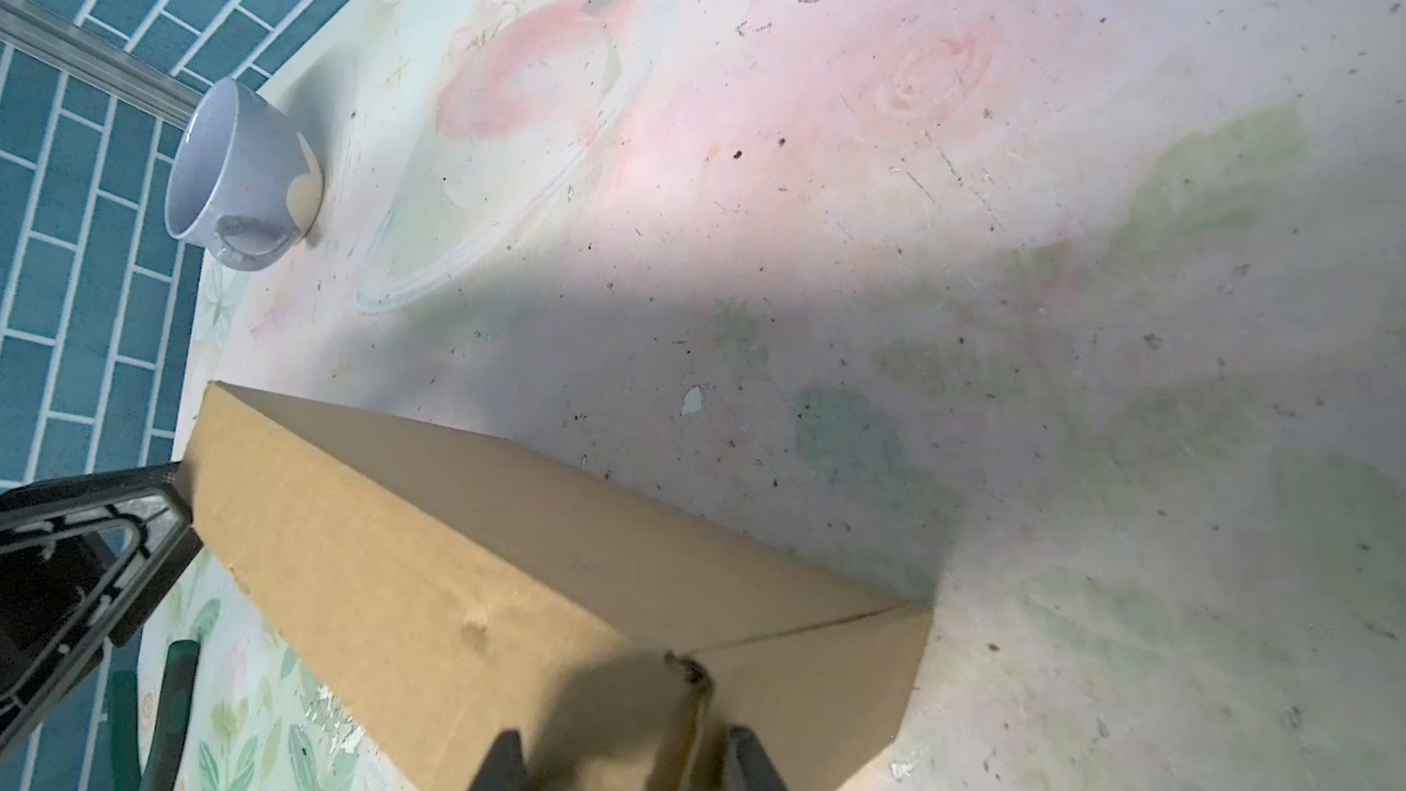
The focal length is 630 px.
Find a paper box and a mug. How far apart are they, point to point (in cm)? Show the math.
Paper box: pixel (486, 594), depth ~ 10.9 cm
Mug: pixel (243, 189), depth ~ 45.1 cm
Gap in the image plane ~ 29.9 cm
Depth gap = 45.1 - 10.9 = 34.2 cm
Total distance = sqrt(gap in the image plane**2 + depth gap**2) = sqrt(29.9**2 + 34.2**2) = 45.4 cm
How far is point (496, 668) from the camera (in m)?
0.10
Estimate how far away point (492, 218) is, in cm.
37.4
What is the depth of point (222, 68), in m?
0.69
